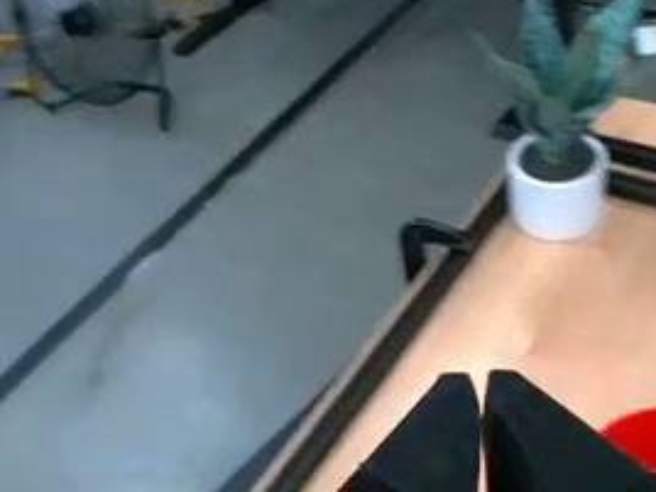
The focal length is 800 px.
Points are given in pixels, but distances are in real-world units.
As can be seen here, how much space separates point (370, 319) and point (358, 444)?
1253 mm

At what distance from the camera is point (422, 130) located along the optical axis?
2.48 meters

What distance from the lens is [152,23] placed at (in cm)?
286.3

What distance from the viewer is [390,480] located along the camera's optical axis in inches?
2.80

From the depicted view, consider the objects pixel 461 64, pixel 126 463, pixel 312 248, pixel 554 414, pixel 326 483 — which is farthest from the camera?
pixel 461 64

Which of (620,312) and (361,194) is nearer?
(620,312)

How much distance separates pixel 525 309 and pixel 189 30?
9.211ft

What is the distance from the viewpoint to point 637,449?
1.397ft

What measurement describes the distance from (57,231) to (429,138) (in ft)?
3.75

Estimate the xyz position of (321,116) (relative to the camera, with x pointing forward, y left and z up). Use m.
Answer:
(2.630, 0.013, 0.425)

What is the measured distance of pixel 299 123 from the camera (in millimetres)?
2624

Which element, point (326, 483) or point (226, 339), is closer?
point (326, 483)

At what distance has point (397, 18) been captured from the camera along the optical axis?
9.996 feet

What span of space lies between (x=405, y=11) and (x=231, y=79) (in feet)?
2.42

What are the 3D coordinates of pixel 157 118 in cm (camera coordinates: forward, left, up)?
(278.4, 57.3, 43.4)

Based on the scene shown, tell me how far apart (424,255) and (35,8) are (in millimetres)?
2428

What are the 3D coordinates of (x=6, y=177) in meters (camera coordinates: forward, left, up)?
(2.655, 1.030, 0.219)

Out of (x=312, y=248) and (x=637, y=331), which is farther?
(x=312, y=248)

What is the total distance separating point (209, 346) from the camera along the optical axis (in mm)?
1945

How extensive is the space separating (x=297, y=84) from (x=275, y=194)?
0.63 m

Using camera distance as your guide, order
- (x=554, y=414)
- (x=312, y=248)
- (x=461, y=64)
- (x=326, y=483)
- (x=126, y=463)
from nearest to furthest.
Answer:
1. (x=554, y=414)
2. (x=326, y=483)
3. (x=126, y=463)
4. (x=312, y=248)
5. (x=461, y=64)

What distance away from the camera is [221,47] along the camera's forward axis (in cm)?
312.5

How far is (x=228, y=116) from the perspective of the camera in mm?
2722
